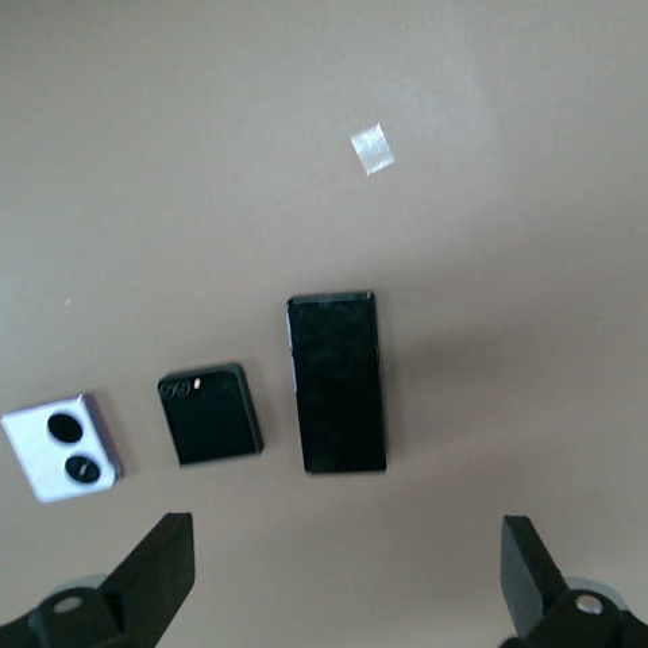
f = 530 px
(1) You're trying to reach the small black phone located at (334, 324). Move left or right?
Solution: Left
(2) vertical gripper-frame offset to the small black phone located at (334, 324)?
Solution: Up 1.7 inches
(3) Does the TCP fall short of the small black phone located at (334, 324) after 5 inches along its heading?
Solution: Yes
